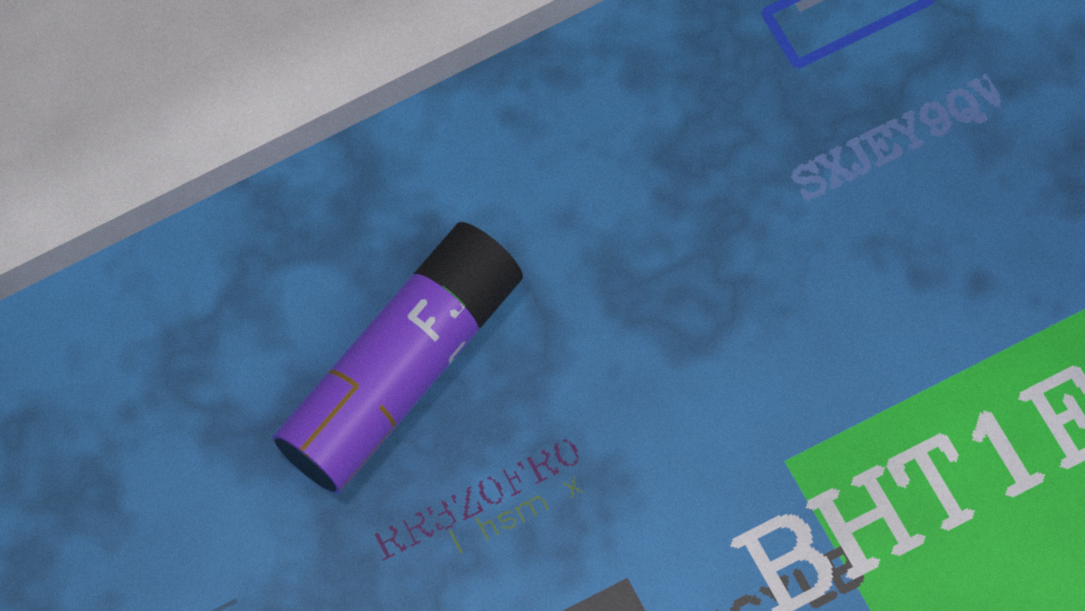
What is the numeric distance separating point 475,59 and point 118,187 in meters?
0.096

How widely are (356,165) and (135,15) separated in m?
0.067

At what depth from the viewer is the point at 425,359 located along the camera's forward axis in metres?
0.725

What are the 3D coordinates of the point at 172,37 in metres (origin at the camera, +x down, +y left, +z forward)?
(-0.067, 0.093, 0.763)

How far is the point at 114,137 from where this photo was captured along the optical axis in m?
0.753

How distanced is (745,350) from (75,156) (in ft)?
0.562

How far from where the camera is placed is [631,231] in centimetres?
75.5

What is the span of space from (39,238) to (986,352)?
232 millimetres

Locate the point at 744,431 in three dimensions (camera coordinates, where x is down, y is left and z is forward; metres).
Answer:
(0.030, -0.049, 0.735)

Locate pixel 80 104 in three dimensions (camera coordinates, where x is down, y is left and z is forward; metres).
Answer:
(-0.050, 0.115, 0.757)

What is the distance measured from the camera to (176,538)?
2.390ft

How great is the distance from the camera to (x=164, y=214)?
757mm

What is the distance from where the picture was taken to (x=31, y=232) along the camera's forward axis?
2.441ft

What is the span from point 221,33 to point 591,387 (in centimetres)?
12.9

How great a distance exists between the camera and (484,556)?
72.5cm

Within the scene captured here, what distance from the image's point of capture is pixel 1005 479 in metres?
0.729

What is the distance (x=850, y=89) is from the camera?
767 mm
